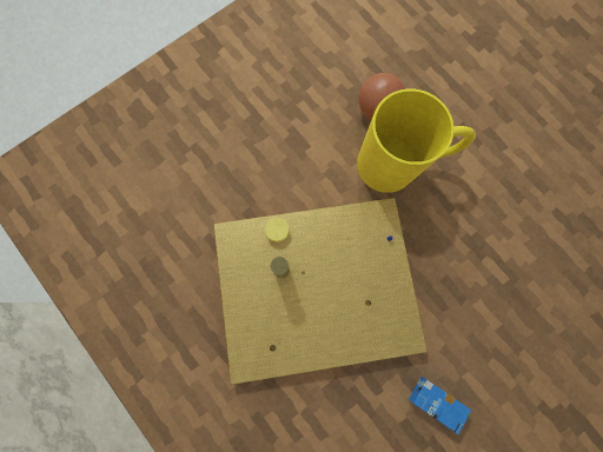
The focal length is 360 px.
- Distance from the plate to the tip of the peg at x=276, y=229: 1.2 cm
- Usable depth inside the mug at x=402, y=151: 9.9 cm
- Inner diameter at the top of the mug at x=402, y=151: 7.5 cm
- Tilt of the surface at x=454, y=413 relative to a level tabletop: 0°
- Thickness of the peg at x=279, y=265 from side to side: 1.7 cm
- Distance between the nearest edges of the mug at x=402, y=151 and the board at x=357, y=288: 1.1 cm
